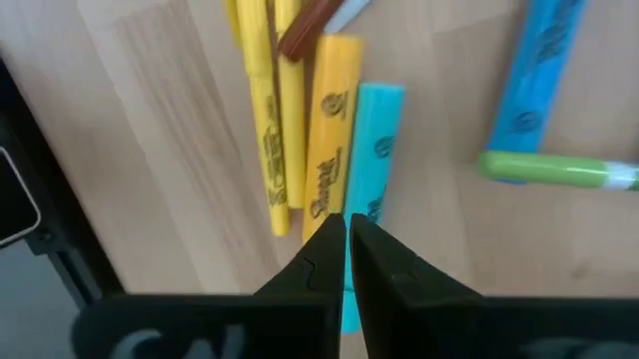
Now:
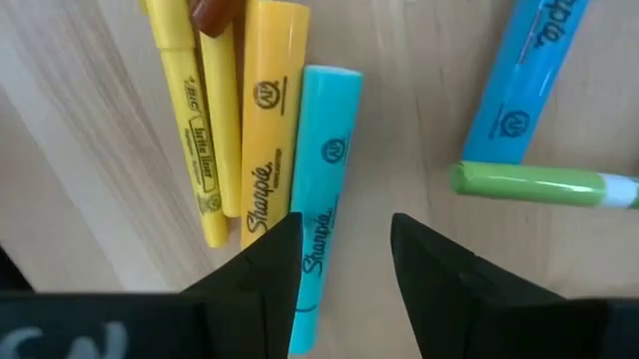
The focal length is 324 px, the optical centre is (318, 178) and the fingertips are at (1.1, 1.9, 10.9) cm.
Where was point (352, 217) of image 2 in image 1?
[395, 207]
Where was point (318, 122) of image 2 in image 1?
[369, 125]
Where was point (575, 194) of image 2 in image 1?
[582, 177]
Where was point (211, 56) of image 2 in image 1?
[286, 77]
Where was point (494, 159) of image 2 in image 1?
[513, 149]
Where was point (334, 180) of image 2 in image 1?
[383, 172]
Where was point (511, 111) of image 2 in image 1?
[524, 111]
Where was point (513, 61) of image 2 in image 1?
[522, 74]
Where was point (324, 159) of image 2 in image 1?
[375, 154]
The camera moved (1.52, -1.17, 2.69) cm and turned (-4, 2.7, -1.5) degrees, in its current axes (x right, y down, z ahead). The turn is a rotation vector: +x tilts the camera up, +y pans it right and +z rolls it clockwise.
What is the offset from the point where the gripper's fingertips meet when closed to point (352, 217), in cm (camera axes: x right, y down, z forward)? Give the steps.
Same point in image 1: (395, 207)
Lens distortion: small
Without the rotation = (395, 207) rotated by (4, -2.7, 1.5) degrees = (378, 186)
Disparity in y = 186 − 217 = -31 px
Pixels from centre = 186 − 178 = 8 px
Depth = (focal length × move down − pixels from centre × move ahead) ÷ disparity = (324 × (-1.17) − 8 × 2.69) ÷ (-31) = (-379.08 − 21.52) ÷ (-31) = -400.6 ÷ (-31) = 12.9 cm
Right of the camera = (x − centre x) × depth ÷ focal length = (352 − 318) × 12.9 ÷ 324 = 1.4 cm
Down from the camera = (y − centre y) × depth ÷ focal length = (217 − 178) × 12.9 ÷ 324 = 1.6 cm
Offset = (right, down, depth) − fingertips = (1.4, 1.6, 12.9) − (1.1, 1.9, 10.9) = (0.3, -0.3, 2.0) cm
Would closing now pinch that exact spot? no
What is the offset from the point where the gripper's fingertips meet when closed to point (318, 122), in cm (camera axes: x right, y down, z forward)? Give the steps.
Same point in image 1: (369, 125)
Lens distortion: small
Without the rotation = (369, 125) rotated by (4, -2.7, 1.5) degrees = (356, 103)
Disparity in x = 356 − 318 = 38 px
Pixels from centre = 356 − 318 = 38 px
Depth = (focal length × move right − pixels from centre × move ahead) ÷ disparity = (324 × 1.52 − 38 × 2.69) ÷ 38 = (492.48 − 102.22) ÷ 38 = 390.26 ÷ 38 = 10.3 cm
Right of the camera = (x − centre x) × depth ÷ focal length = (318 − 318) × 10.3 ÷ 324 = 0.0 cm
Down from the camera = (y − centre y) × depth ÷ focal length = (122 − 178) × 10.3 ÷ 324 = -1.8 cm
Offset = (right, down, depth) − fingertips = (0.0, -1.8, 10.3) − (1.1, 1.9, 10.9) = (-1.1, -3.7, -0.6) cm
Would closing now pinch that exact spot? no
